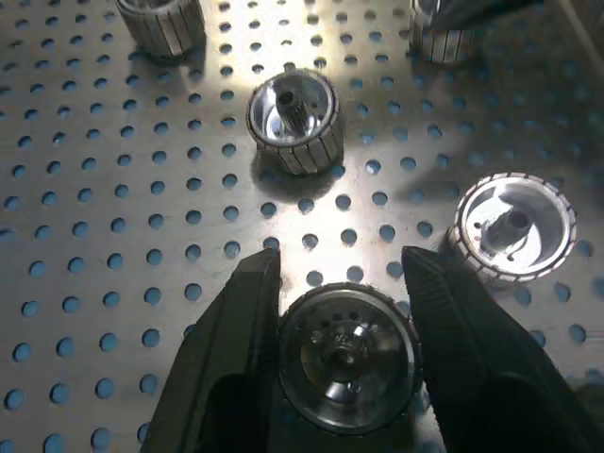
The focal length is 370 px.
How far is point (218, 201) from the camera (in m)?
0.151
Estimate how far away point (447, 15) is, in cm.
11.5
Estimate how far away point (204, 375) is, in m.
0.064
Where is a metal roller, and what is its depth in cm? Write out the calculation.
Position in the image: (346, 357)
Endpoints: (349, 283), (349, 433)
Size in the image = 433 − 283 = 150 px
Physical size ≈ 4.0 cm
Depth = focal length × physical size / size in the image = 370 × 4.0 / 150 = 9.9 cm
